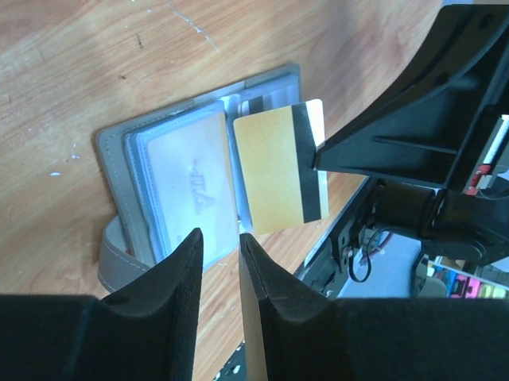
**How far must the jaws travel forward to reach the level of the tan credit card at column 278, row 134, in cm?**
7.8 centimetres

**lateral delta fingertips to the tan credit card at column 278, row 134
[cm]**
Right by 3.3 centimetres

